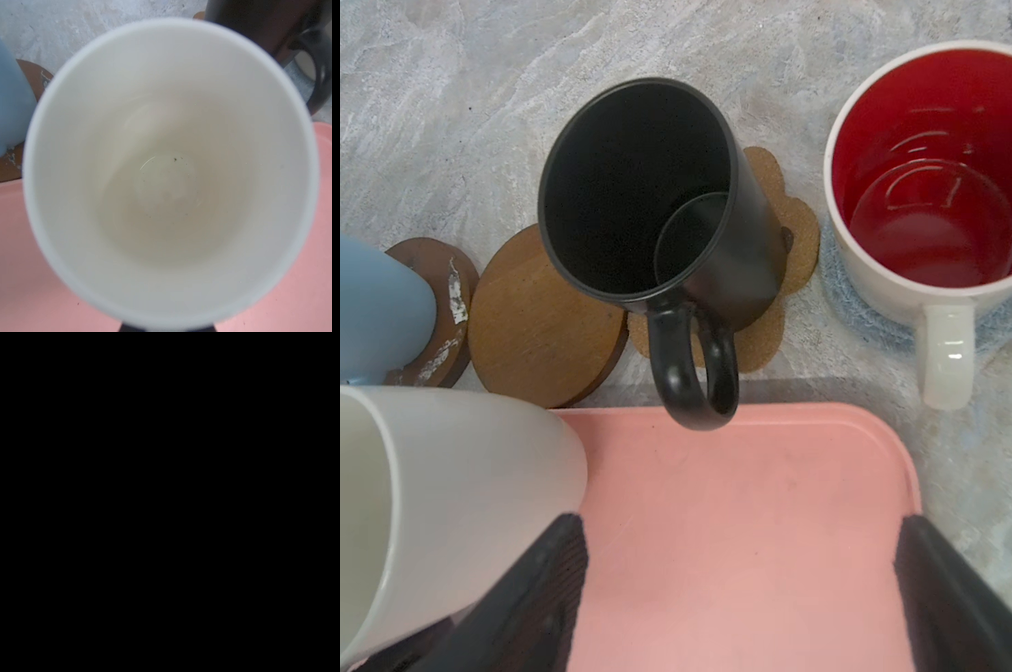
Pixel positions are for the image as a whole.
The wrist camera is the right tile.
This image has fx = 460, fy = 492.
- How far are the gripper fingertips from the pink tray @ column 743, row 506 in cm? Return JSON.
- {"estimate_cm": 14.2}
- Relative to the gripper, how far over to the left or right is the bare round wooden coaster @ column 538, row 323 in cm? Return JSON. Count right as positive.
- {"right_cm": -11.7}
